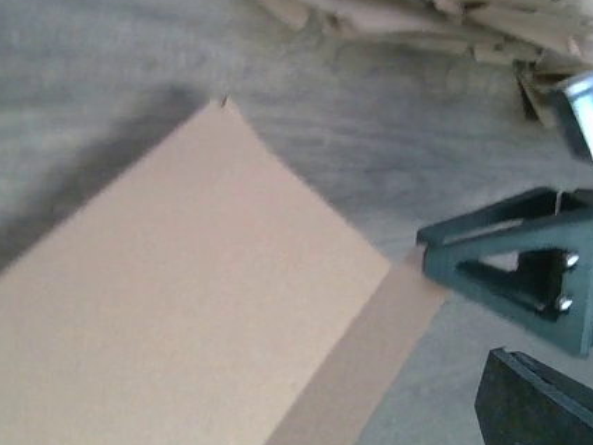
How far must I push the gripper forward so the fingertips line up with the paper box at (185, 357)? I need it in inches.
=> 4.6
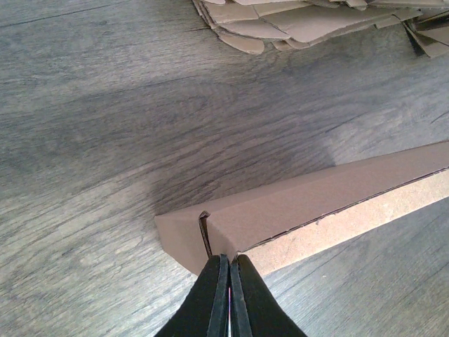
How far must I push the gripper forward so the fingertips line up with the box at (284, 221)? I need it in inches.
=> 1.0
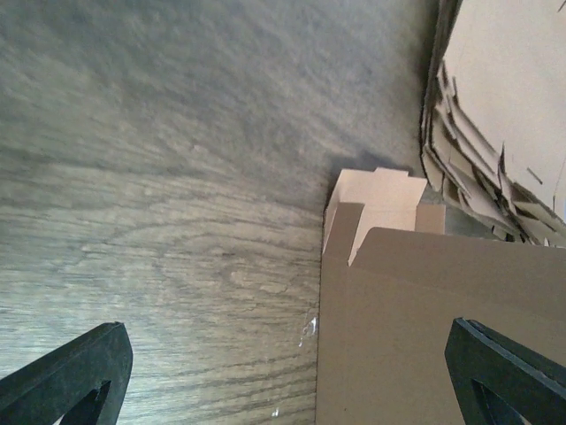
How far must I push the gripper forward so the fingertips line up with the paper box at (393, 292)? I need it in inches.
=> 3.4
